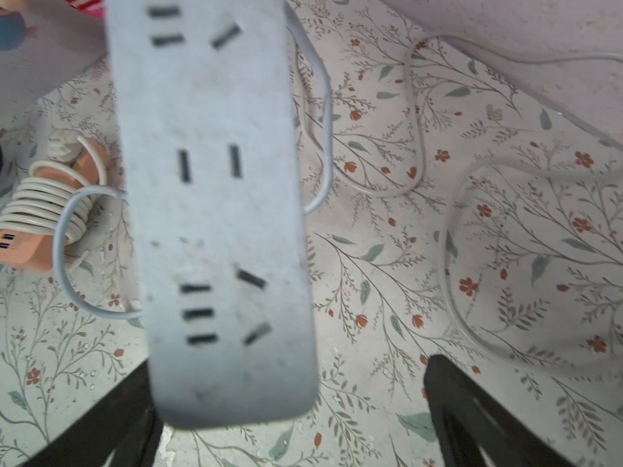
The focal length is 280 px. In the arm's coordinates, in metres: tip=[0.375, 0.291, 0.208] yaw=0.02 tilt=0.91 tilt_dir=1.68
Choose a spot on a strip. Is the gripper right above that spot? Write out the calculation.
Strip: pixel (222, 212)
Where the gripper would land: (322, 361)
Error right in the image: about -0.013 m
Error up in the image: about 0.034 m
Image right, in the arm's axes = (cos(yaw), sin(yaw)) = (cos(0.02), sin(0.02)) = (1.000, 0.020)
Image up, in the arm's axes = (-sin(yaw), cos(yaw)) = (-0.020, 1.000)
Move = error right * image right + error up * image up = -0.013 * (1.000, 0.020) + 0.034 * (-0.020, 1.000) = (-0.014, 0.034) m
Target = tip + move = (0.375, 0.291) + (-0.014, 0.034) = (0.361, 0.325) m
Length of the move = sqrt((-0.014)^2 + 0.034^2) = 0.037 m
Lined up (within 0.02 m)? 0.037 >= 0.02, so no
